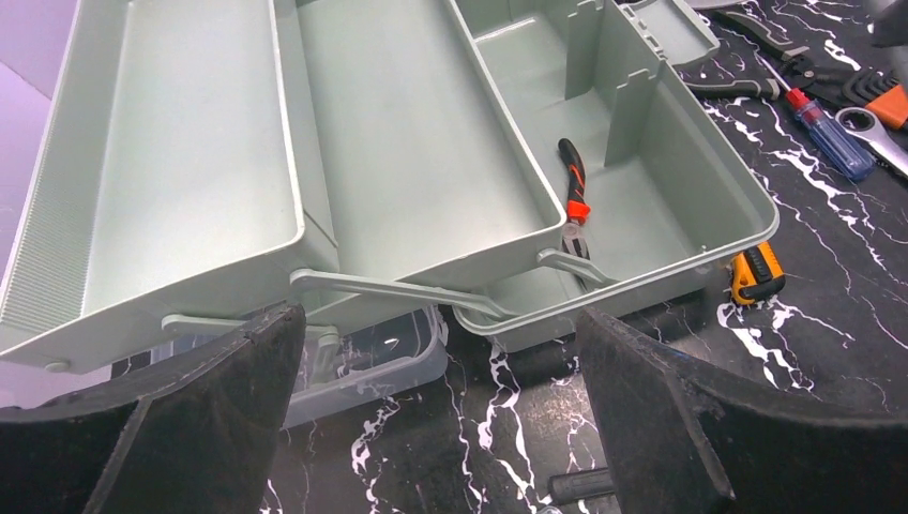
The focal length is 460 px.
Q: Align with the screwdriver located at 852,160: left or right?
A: Right.
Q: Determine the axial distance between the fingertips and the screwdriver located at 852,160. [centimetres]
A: Approx. 23.2 centimetres.
